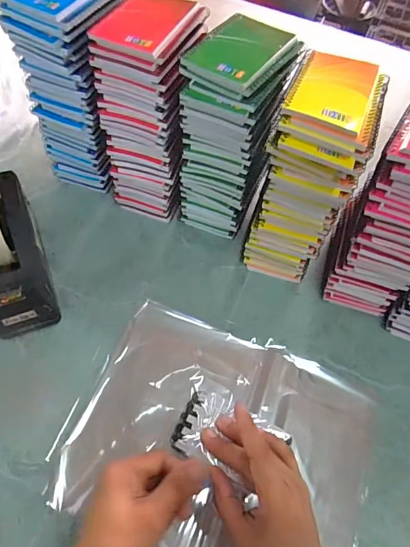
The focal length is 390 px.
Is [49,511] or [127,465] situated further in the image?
[49,511]

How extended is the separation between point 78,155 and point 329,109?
1.269 ft

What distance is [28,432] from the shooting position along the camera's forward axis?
0.44 metres

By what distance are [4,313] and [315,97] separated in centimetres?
42.7

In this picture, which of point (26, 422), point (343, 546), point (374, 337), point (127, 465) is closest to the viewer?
point (127, 465)

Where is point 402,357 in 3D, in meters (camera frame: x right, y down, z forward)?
(0.272, 0.115, 0.522)

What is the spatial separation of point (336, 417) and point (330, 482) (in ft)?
0.24

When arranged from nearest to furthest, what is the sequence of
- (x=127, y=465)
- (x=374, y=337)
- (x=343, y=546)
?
(x=127, y=465)
(x=343, y=546)
(x=374, y=337)

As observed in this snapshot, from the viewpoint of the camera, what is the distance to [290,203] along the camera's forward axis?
480mm

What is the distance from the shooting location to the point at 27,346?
19.40 inches

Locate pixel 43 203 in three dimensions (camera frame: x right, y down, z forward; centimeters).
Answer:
(-25.6, -11.0, 61.8)

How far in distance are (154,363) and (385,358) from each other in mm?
313

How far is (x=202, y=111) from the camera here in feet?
1.48

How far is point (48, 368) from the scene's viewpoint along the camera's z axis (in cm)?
47.6

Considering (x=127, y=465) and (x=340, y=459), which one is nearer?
(x=127, y=465)

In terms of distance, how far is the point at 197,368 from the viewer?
495 mm

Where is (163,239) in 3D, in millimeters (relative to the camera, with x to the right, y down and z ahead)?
(-64, -53, 609)

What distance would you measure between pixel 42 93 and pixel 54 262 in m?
0.23

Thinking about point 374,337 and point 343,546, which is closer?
point 343,546

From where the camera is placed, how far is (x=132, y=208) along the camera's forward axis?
2.068ft

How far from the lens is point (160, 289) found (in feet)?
1.82

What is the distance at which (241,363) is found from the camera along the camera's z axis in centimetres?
50.3

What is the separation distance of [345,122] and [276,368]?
29.9 centimetres
